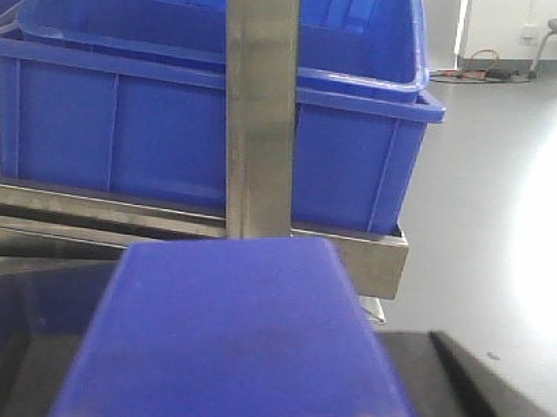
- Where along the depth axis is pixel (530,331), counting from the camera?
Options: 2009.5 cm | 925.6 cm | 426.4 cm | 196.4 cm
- 196.4 cm
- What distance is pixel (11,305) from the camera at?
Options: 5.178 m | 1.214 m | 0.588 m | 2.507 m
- 0.588 m
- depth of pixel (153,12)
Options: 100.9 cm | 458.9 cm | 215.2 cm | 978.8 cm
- 100.9 cm
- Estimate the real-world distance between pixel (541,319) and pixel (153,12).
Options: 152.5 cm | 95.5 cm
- 152.5 cm
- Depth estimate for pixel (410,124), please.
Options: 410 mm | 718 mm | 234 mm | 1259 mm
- 718 mm
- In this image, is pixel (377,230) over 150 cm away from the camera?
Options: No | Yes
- No
